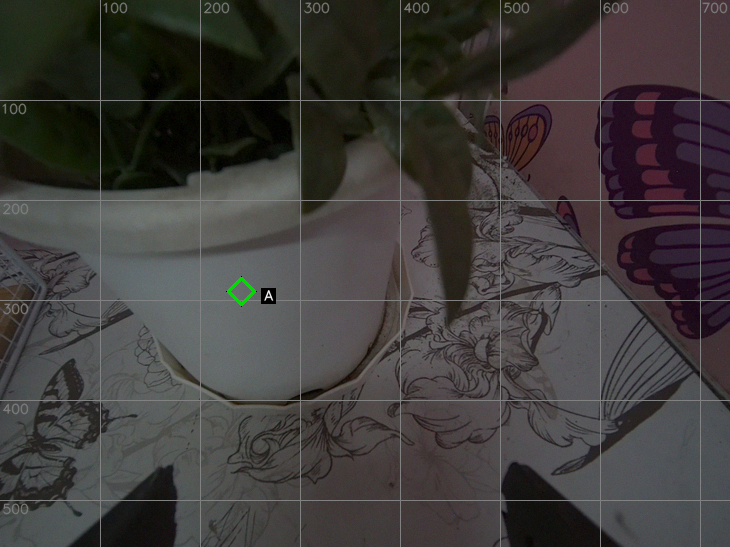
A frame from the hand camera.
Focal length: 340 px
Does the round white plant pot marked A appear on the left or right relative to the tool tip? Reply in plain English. Looks like left.
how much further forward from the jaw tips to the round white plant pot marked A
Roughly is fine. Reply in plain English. 3 centimetres from the fingertips.
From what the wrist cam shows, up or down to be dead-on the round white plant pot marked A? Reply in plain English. Shift up, then it points at the round white plant pot marked A.
